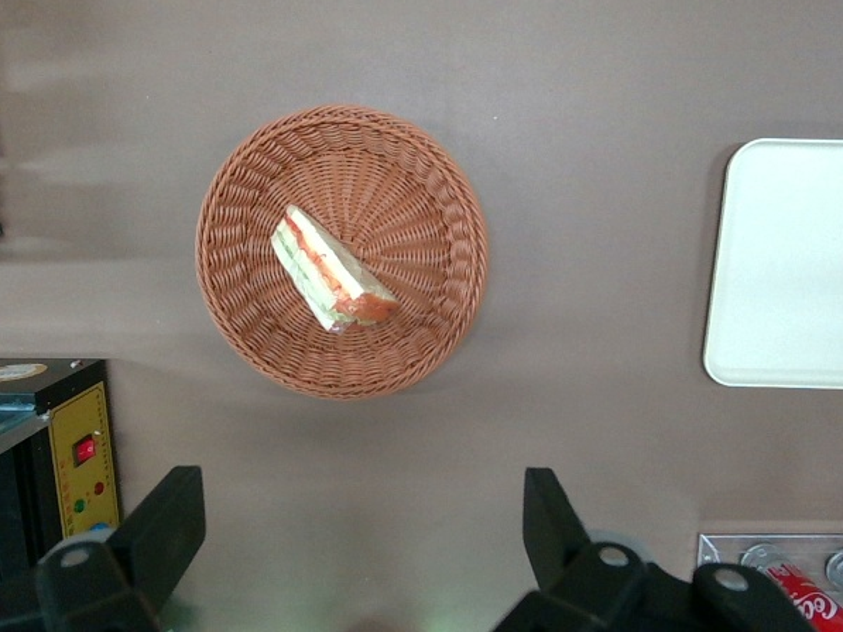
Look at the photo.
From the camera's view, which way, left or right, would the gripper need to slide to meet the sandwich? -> Left
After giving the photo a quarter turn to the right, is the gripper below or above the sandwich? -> Below
